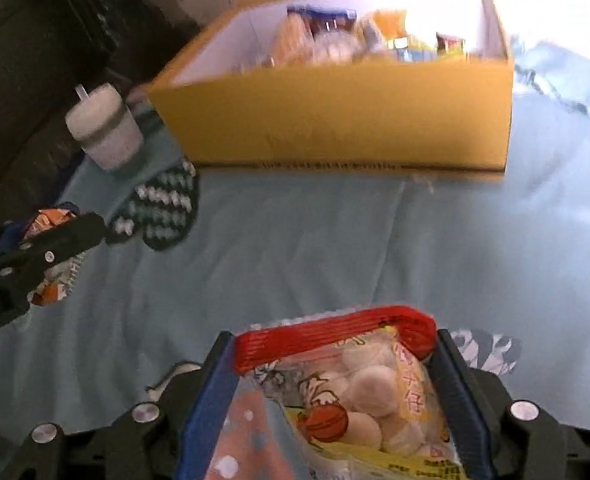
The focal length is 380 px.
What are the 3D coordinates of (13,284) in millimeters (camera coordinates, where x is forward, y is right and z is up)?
(126, -120, -18)

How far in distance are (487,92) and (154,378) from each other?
339mm

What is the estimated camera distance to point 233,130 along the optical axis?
34.3cm

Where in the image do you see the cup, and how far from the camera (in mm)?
(106, 130), 418 mm

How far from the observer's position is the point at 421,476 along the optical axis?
8.5cm

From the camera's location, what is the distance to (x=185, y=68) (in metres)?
0.379

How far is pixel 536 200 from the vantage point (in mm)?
264

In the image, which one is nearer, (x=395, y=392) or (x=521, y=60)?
(x=395, y=392)

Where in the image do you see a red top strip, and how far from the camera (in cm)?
[331,332], 11.0 cm

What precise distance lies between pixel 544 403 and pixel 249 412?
0.655 ft

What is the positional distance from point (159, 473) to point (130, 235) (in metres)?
0.384

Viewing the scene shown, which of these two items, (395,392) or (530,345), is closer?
(395,392)

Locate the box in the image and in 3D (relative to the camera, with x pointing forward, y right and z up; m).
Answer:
[342,118], at (0.291, 0.036, 0.097)

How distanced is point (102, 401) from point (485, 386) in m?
0.324

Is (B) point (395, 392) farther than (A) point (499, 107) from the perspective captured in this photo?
No

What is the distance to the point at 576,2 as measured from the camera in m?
0.302

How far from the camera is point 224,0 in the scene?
502 mm

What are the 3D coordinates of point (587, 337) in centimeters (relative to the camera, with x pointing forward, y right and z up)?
(19.0, 19.4, -6.6)

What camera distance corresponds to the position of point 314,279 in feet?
0.970

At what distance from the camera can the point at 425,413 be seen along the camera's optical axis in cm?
9.3
